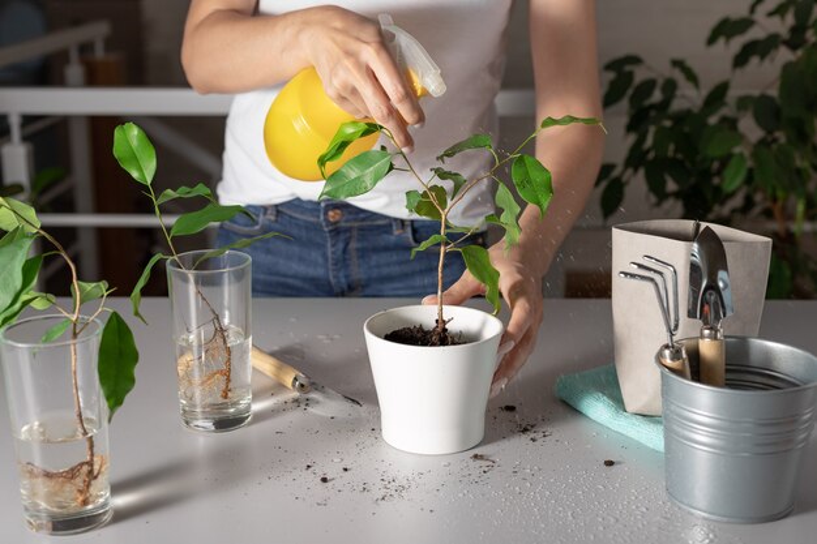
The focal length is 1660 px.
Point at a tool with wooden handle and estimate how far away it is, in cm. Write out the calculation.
Pixel: (710, 303)
Edges: (706, 227), (713, 384)
Size in pixels = sqrt((713 - 706)^2 + (384 - 227)^2) = 157 px
Actual size: about 12.8 cm
Distance = focal length * actual size / size in pixels = 1660 * 12.8 / 157 = 135.3 cm
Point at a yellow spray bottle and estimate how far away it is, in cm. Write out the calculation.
Pixel: (323, 116)
Edges: (266, 154), (426, 51)
Size in pixels = sqrt((426 - 266)^2 + (154 - 51)^2) = 190 px
Actual size: about 18.7 cm
Distance = focal length * actual size / size in pixels = 1660 * 18.7 / 190 = 163.4 cm
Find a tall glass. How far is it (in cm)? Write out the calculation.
Pixel: (212, 338)
Edges: (206, 251), (217, 431)
Size in pixels = sqrt((217 - 206)^2 + (431 - 251)^2) = 180 px
Actual size: about 16.0 cm
Distance = focal length * actual size / size in pixels = 1660 * 16.0 / 180 = 147.6 cm
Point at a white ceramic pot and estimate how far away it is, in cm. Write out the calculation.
Pixel: (433, 378)
Edges: (430, 453), (436, 308)
Size in pixels = sqrt((436 - 430)^2 + (453 - 308)^2) = 145 px
Actual size: about 12.4 cm
Distance = focal length * actual size / size in pixels = 1660 * 12.4 / 145 = 142.0 cm
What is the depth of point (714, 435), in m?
1.294
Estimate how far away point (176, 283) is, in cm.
146.0
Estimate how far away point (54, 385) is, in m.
1.297
